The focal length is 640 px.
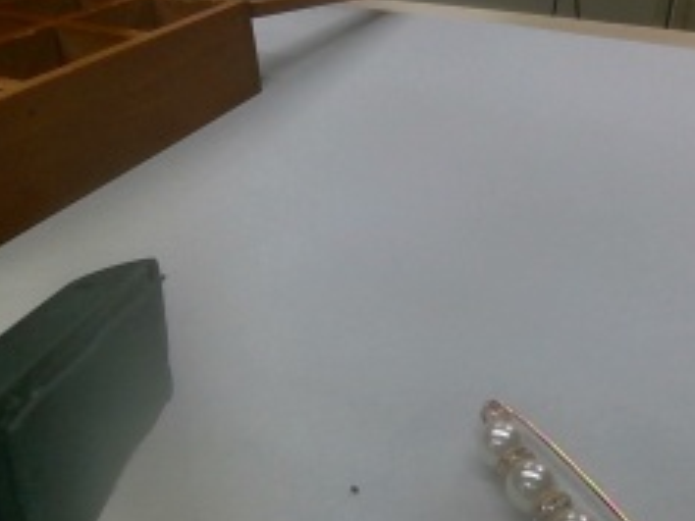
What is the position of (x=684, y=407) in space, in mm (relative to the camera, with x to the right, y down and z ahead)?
(89, 39, 162)

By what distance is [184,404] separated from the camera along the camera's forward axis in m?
0.18

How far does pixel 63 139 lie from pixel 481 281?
17.5 cm

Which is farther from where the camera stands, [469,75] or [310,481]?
[469,75]

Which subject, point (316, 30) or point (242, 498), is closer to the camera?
point (242, 498)

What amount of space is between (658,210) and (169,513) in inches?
7.62

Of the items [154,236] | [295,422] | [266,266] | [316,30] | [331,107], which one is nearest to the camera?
[295,422]

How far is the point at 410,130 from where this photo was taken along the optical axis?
0.30 metres

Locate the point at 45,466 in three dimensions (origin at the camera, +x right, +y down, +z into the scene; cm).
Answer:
(-2.9, 2.0, 6.5)

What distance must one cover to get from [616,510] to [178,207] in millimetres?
196

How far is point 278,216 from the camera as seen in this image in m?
0.25

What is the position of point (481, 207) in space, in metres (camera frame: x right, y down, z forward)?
(0.053, -0.021, 0.246)

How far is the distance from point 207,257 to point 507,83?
7.71 inches

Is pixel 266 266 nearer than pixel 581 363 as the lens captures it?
No

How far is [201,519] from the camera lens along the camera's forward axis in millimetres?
154

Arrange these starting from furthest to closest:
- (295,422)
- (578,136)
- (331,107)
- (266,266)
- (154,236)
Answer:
1. (331,107)
2. (578,136)
3. (154,236)
4. (266,266)
5. (295,422)

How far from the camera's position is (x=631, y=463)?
0.15 metres

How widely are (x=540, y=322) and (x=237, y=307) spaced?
0.318ft

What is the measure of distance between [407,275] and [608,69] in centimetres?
20.8

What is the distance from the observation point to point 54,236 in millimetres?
258

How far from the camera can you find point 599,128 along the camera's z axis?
11.41 inches

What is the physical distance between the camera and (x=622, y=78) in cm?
33.1

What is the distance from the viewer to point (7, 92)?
0.24m
